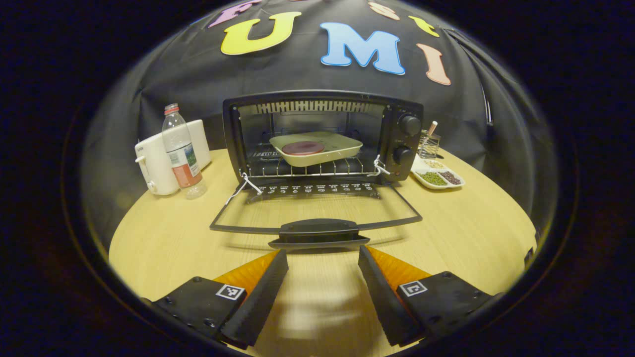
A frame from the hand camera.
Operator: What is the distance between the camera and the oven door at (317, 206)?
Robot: It's 26 cm away.
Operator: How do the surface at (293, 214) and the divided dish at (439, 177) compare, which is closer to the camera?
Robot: The surface at (293, 214) is nearer.
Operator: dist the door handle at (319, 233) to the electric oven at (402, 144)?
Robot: ~22 cm
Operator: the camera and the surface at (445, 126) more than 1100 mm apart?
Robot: Nope
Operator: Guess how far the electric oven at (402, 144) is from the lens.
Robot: It's 25 cm away.
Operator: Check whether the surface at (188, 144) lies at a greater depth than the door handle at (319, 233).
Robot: Yep
